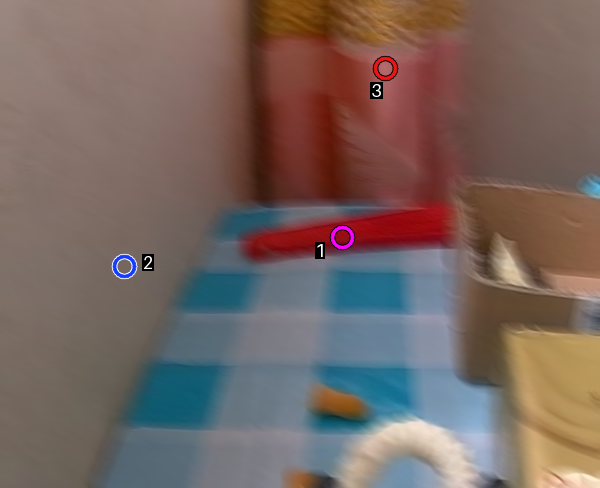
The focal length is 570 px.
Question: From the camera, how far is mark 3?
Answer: Somewhere near 529 millimetres.

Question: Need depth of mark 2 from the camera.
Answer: Roughly 319 millimetres.

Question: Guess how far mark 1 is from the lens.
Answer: About 448 millimetres.

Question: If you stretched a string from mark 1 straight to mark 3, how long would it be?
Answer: Estimated: 190 millimetres.

